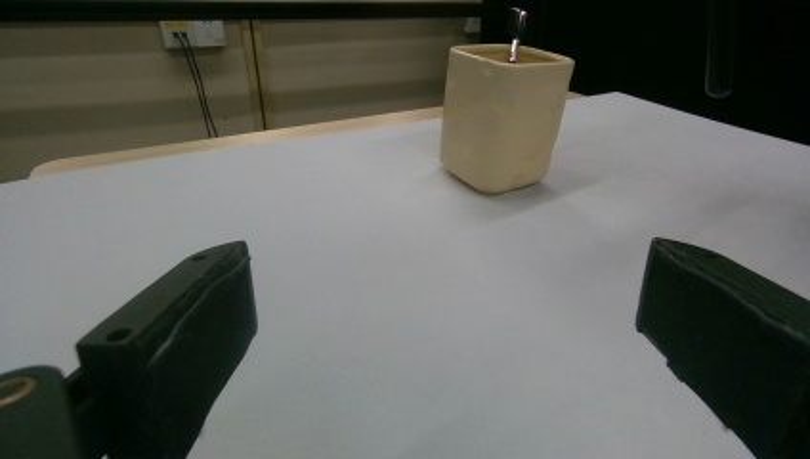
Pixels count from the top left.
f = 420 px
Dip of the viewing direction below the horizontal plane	33 degrees
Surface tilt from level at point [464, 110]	90 degrees
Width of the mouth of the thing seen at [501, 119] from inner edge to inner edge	8.3 cm
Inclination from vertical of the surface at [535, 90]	3 degrees
